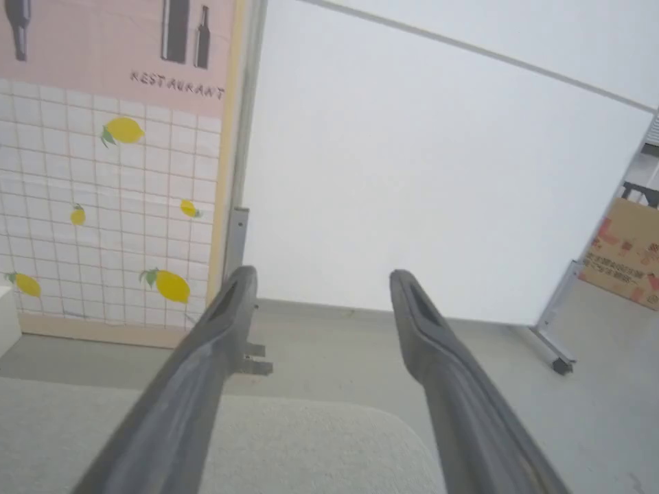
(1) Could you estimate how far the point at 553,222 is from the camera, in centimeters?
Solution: 112.8 cm.
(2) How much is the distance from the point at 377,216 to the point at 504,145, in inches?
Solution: 16.1 in.
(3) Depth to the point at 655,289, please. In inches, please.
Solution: 73.2 in.
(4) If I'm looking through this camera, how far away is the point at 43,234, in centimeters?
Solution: 72.5 cm.
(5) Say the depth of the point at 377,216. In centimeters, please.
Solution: 103.0 cm.
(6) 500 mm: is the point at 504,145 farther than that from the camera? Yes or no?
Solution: Yes.
